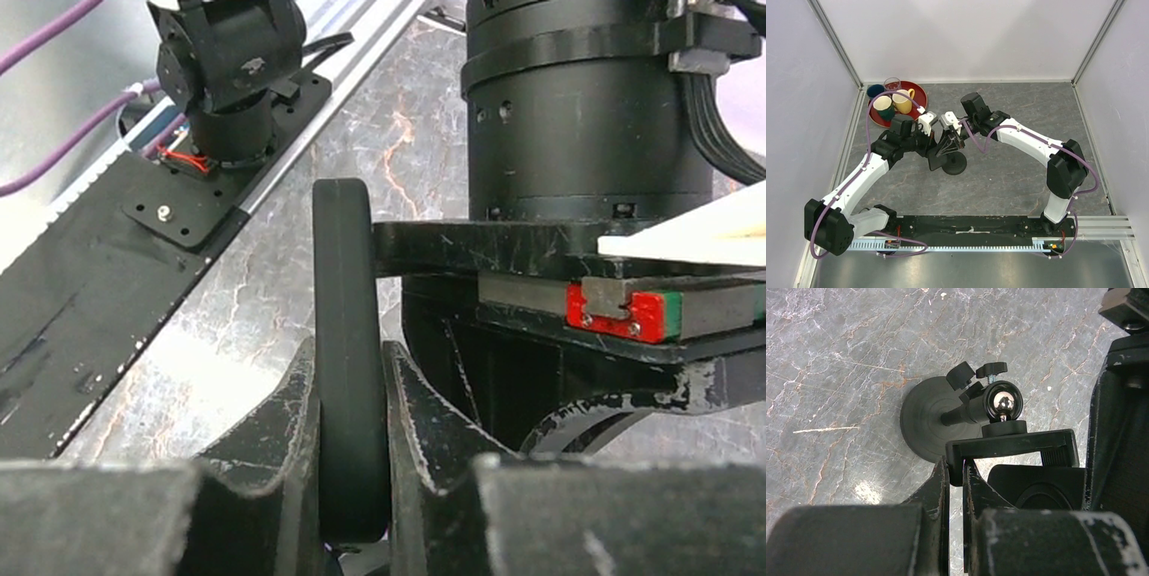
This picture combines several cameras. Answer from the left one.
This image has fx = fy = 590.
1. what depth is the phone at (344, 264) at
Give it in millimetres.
About 117 millimetres from the camera.
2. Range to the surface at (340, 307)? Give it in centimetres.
It's roughly 11.3 centimetres from the lens.
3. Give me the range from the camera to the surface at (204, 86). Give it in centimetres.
34.7 centimetres from the camera.
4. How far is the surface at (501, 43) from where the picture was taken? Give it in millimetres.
I'd say 130 millimetres.
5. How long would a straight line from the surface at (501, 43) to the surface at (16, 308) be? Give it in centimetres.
Straight line: 37.8 centimetres.
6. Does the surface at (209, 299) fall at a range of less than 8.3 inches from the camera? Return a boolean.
false
